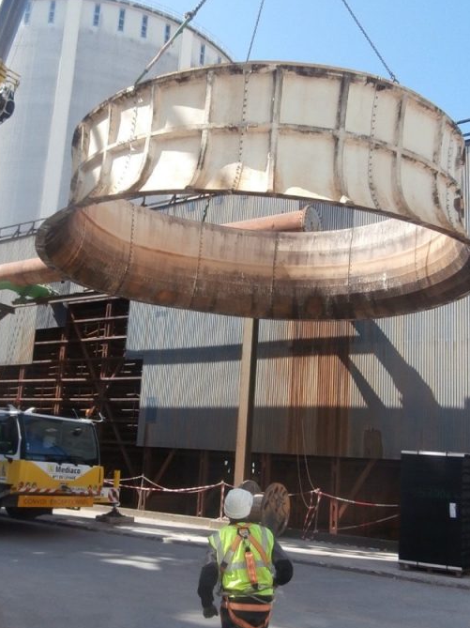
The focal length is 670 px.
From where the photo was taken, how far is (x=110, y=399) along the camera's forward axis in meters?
25.3

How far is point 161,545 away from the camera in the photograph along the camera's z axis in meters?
14.6

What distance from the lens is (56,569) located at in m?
10.7

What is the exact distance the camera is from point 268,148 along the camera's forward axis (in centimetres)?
934

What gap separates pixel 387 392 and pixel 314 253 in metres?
4.55

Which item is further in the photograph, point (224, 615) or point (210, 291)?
point (210, 291)

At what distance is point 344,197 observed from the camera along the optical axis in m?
9.29

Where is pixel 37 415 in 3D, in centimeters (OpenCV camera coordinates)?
(-445, 228, 1481)

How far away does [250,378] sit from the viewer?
18369mm

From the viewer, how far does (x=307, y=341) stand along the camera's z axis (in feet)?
65.6

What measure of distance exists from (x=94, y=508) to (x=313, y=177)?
16.2 metres

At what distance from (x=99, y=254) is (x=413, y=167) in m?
7.02

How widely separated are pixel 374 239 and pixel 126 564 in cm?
897

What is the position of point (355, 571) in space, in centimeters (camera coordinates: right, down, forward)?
(236, 507, 1314)

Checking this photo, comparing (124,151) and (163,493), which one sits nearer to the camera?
(124,151)

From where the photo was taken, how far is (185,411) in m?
21.8

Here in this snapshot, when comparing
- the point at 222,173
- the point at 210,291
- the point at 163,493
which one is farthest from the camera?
the point at 163,493

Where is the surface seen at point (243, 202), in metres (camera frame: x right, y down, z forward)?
(0.25, -3.62, 22.25)

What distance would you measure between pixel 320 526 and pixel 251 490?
54.8 feet

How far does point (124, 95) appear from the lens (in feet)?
33.1

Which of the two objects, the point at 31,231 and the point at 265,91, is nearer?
the point at 265,91

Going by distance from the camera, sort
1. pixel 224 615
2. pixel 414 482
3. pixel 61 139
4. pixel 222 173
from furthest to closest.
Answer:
pixel 61 139 > pixel 414 482 > pixel 222 173 > pixel 224 615

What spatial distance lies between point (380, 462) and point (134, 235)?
10331 millimetres
